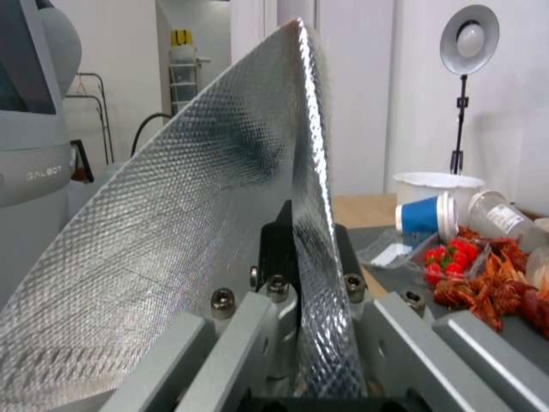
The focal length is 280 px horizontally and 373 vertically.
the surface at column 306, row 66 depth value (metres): 0.13
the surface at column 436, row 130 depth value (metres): 1.14
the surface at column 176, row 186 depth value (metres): 0.15
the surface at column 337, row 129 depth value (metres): 1.40
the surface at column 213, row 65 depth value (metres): 4.16
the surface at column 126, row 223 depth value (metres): 0.14
